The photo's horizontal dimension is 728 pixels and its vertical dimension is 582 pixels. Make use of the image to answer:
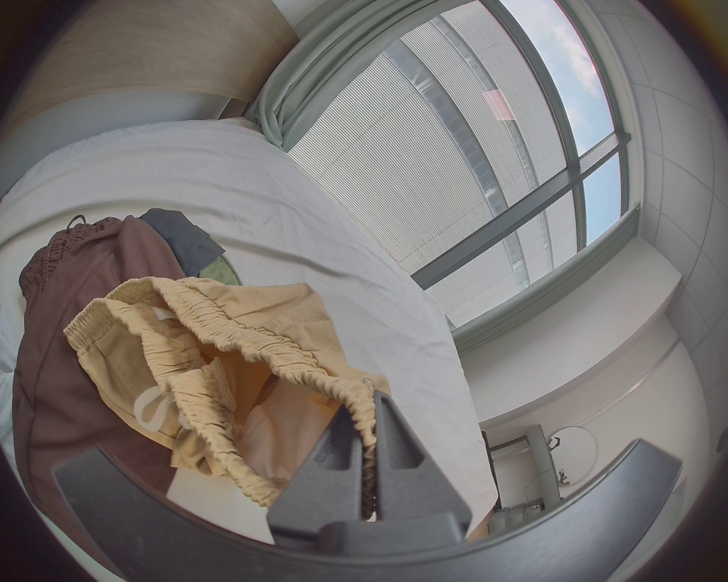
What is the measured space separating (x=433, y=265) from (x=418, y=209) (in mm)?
484

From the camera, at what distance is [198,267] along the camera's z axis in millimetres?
233

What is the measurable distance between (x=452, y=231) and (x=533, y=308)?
122.5cm

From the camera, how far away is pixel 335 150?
0.962 metres

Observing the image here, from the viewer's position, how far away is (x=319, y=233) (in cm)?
66.9

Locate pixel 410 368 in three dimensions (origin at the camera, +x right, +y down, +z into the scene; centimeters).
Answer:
(16.6, 27.1, 65.3)

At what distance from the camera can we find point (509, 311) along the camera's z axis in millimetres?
1575

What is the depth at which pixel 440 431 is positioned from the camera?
1.862ft

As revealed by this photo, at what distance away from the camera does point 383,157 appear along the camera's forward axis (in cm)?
99.9

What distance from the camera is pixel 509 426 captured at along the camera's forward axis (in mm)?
1685

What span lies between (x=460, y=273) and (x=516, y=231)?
0.553m

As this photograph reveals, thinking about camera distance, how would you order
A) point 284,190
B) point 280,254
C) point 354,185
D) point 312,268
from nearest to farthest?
point 280,254, point 312,268, point 284,190, point 354,185

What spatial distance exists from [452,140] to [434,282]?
99.9cm

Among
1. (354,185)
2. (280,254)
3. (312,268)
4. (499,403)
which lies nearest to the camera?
(280,254)

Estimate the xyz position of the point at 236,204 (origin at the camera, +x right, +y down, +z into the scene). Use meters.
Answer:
(-0.311, -0.215, 0.409)

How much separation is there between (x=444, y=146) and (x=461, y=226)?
0.584 meters

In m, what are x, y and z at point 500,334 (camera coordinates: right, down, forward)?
(1.436, 0.446, 1.770)

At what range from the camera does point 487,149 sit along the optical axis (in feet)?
3.082

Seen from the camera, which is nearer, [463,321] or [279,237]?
[279,237]

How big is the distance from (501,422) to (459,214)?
7.423 feet

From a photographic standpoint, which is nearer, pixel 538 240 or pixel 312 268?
pixel 312 268

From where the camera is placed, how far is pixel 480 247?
128.5cm
